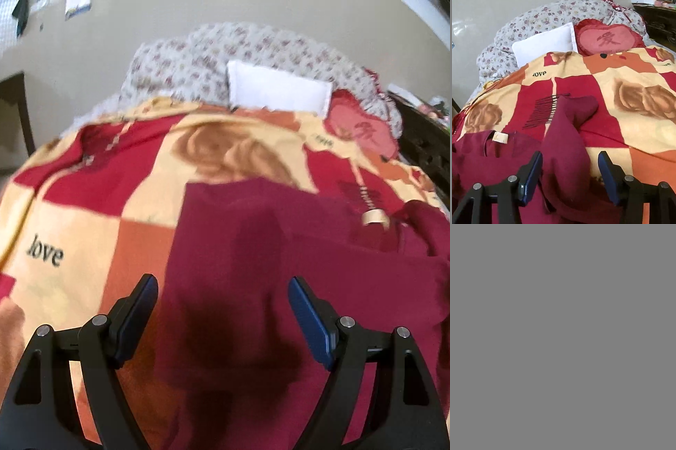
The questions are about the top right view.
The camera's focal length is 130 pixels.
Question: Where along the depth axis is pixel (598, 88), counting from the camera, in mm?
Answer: Pixel (598, 88) sits about 324 millimetres away.

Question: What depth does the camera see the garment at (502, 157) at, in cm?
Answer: About 20.9 centimetres.

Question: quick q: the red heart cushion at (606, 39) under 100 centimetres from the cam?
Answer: yes

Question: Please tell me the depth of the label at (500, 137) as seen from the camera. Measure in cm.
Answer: Depth: 22.3 centimetres.

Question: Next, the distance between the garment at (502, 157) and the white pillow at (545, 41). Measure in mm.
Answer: Estimated: 689 millimetres.

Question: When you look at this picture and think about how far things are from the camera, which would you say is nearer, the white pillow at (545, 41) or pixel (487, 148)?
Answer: Pixel (487, 148) is the nearer one.

